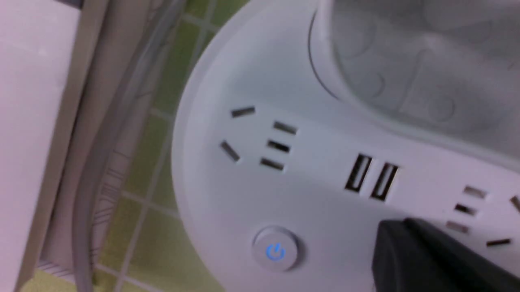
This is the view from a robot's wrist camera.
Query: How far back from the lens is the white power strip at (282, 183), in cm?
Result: approximately 12.1 cm
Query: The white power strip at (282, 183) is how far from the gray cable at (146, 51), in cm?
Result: approximately 7.3 cm
